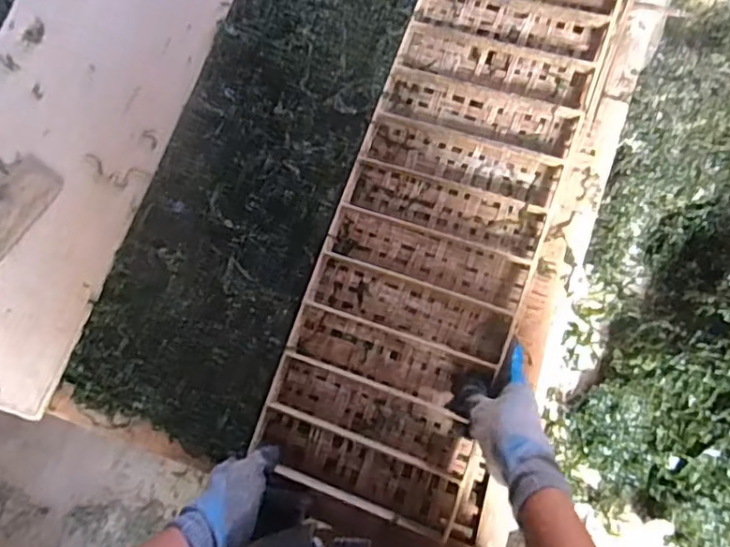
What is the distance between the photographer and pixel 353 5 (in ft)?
2.254

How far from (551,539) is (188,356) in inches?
16.67

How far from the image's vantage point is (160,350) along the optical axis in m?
0.657

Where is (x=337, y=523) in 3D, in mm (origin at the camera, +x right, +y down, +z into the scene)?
(-26, 264, 607)

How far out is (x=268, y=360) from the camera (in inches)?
25.25

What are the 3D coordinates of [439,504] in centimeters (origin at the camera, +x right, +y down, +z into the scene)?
(8.5, 25.5, 62.2)

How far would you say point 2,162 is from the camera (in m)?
0.698

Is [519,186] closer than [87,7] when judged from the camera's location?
Yes

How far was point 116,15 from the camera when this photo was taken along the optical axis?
0.711m

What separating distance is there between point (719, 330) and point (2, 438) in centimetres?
147.2

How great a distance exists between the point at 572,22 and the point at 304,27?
1.067 ft

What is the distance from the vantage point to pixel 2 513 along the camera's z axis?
1317 mm

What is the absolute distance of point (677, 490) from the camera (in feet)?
1.934

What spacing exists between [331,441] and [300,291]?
6.76 inches

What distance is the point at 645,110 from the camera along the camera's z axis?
0.687 metres

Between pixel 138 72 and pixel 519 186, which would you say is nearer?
pixel 519 186

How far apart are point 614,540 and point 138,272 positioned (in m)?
0.614

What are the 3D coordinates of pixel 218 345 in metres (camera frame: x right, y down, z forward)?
(-0.161, 0.080, 0.652)

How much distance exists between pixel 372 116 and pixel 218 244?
0.765 feet

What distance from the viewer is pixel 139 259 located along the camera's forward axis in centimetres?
67.5
